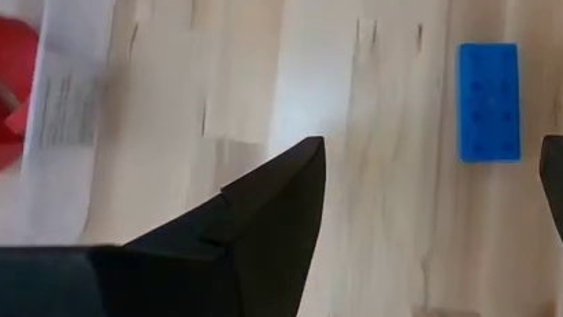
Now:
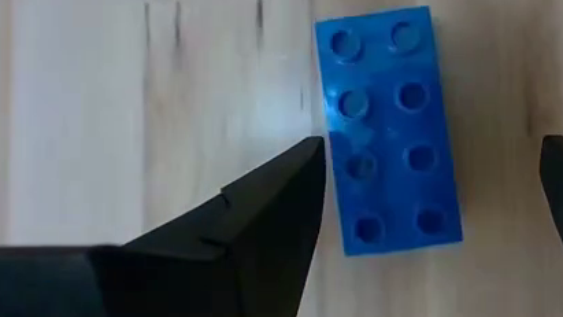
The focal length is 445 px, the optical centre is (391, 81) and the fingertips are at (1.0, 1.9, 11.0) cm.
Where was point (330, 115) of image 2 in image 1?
[465, 91]
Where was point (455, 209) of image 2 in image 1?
[518, 143]
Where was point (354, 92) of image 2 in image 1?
[478, 82]
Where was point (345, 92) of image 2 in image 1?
[475, 81]
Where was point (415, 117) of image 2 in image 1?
[506, 97]
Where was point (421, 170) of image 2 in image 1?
[506, 121]
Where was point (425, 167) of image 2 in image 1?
[508, 120]
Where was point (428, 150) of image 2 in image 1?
[509, 113]
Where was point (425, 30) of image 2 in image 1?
[514, 56]
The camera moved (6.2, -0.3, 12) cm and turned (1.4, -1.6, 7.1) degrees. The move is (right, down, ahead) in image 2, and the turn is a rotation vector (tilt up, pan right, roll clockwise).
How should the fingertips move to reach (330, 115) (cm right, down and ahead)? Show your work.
Same point in image 1: (465, 91)
Lens distortion: small
With the camera's turn undone = (465, 91) rotated by (-1.4, 1.6, -7.1) degrees = (479, 92)
Shift in x = 479 - 330 = 149 px
Pixels from centre = 479 - 391 = 88 px
Depth = (focal length * move right - pixels from centre * move ahead) / shift = (445 * 6.2 - 88 * 12) / 149 = (2759 - 1056) / 149 = 1703 / 149 = 11.4 cm
Right of the camera = (x - centre x) * depth / focal length = (330 - 391) * 11.4 / 445 = -1.6 cm
Down from the camera = (y - centre y) * depth / focal length = (115 - 81) * 11.4 / 445 = 0.9 cm
Offset = (right, down, depth) - fingertips = (-1.6, 0.9, 11.4) - (1.0, 1.9, 11.0) = (-2.6, -1.0, 0.4) cm
Would closing now pinch that exact spot? maybe
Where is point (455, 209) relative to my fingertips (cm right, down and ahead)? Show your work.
Same point in image 1: (518, 143)
Lens distortion: small
With the camera's turn undone = (518, 143) rotated by (-1.4, 1.6, -7.1) degrees = (539, 138)
Shift in x = 539 - 455 = 84 px
Pixels from centre = 539 - 391 = 148 px
Depth = (focal length * move right - pixels from centre * move ahead) / shift = (445 * 6.2 - 148 * 12) / 84 = (2759 - 1776) / 84 = 983 / 84 = 11.7 cm
Right of the camera = (x - centre x) * depth / focal length = (455 - 391) * 11.7 / 445 = 1.7 cm
Down from the camera = (y - centre y) * depth / focal length = (209 - 81) * 11.7 / 445 = 3.4 cm
Offset = (right, down, depth) - fingertips = (1.7, 3.4, 11.7) - (1.0, 1.9, 11.0) = (0.7, 1.5, 0.7) cm
Would closing now pinch that exact spot? maybe
